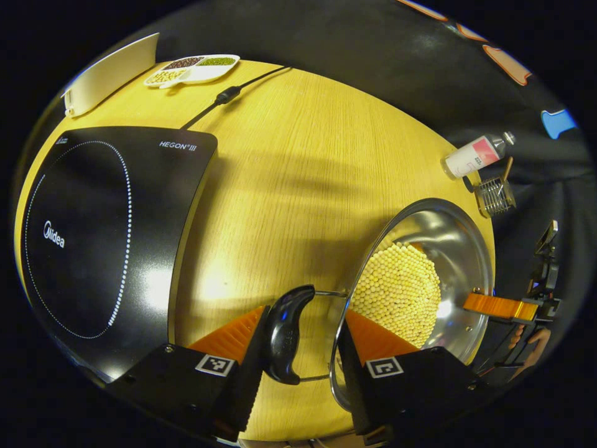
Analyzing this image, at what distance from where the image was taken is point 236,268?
0.164 m

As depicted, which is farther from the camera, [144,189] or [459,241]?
[459,241]

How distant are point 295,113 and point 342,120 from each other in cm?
7.5

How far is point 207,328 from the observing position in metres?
0.139

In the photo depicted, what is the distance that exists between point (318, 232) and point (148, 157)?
173mm

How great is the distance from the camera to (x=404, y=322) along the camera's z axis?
18.8 cm

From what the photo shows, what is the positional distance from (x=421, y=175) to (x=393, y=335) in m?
0.295

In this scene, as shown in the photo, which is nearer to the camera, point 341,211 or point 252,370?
point 252,370

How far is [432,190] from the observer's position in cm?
28.2

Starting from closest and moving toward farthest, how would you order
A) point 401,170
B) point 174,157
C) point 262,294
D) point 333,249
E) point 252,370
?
point 252,370, point 174,157, point 262,294, point 333,249, point 401,170

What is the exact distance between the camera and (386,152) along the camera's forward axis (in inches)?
10.43

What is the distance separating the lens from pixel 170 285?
0.101 meters

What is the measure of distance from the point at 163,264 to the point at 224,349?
0.069m

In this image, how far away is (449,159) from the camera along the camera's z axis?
0.298 meters

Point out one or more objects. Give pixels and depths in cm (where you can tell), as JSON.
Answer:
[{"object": "small wire rack", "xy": [495, 196]}, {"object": "steel pot", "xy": [451, 236], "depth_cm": 18.7}, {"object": "pink-and-white bottle", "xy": [476, 155]}, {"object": "wooden table", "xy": [305, 173], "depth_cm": 21.0}, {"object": "white board", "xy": [107, 74]}, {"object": "black induction cooktop", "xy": [94, 236]}]

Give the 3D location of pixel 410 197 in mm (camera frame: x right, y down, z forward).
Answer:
(162, -45, 255)

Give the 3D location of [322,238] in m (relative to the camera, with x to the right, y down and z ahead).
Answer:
(0.024, 0.016, 0.196)

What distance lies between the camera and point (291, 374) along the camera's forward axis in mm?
89
